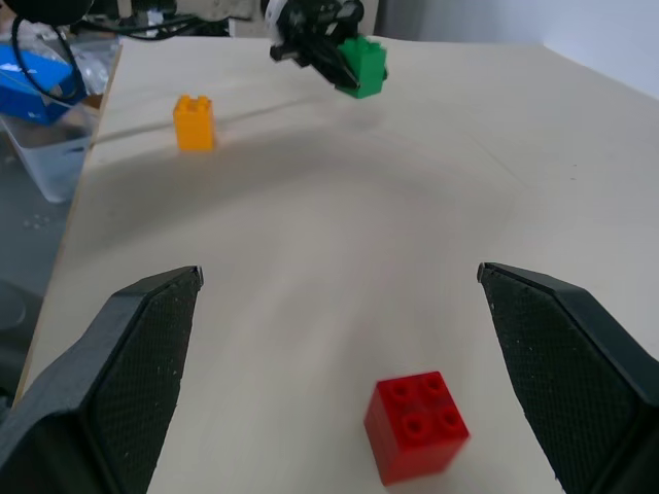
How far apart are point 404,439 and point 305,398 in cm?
6.1

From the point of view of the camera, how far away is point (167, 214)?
0.30 meters

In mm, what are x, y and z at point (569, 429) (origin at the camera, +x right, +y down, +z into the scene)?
(42, 31, 68)

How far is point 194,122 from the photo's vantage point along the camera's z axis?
0.36 metres

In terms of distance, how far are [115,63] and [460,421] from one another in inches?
22.49

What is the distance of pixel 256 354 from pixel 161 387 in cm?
14.6

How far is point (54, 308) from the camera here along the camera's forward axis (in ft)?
0.75

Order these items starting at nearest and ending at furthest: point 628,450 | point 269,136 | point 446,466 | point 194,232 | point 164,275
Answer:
1. point 628,450
2. point 164,275
3. point 446,466
4. point 194,232
5. point 269,136

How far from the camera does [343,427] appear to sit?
0.634 ft

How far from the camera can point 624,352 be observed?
0.201ft

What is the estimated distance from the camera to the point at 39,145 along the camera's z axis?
123.6 centimetres

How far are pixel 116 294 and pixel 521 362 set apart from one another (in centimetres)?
8.1

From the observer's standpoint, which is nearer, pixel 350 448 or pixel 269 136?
pixel 350 448

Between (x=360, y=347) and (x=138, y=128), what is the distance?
1.034 feet

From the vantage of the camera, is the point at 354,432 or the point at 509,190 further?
the point at 509,190

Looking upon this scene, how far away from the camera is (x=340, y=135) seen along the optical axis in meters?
0.41

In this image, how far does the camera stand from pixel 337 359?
0.22 meters

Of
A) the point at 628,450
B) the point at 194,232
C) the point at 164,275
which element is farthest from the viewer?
the point at 194,232

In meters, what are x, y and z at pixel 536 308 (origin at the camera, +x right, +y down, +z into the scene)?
(0.042, 0.012, 0.078)

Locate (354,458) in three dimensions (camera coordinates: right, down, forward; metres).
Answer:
(0.015, 0.097, 0.184)

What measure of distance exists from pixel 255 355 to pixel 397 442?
0.09 metres

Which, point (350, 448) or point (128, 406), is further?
point (350, 448)

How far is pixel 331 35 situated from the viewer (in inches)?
14.97
